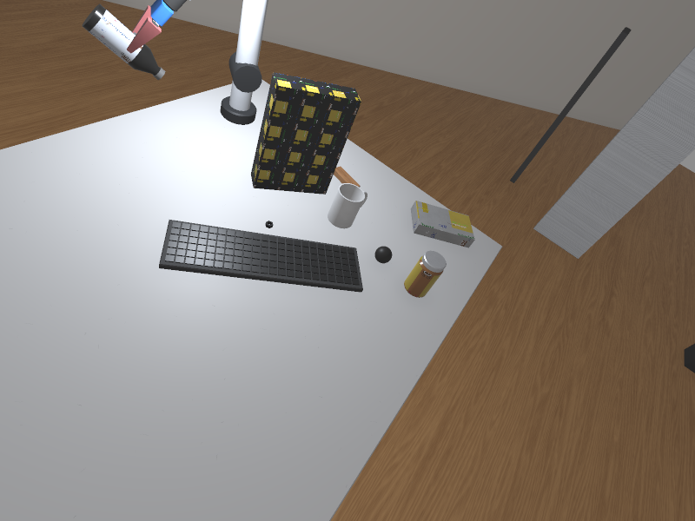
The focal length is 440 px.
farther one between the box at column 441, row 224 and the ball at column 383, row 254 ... the box
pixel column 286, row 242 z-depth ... 101.5cm
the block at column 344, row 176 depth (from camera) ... 125.9cm
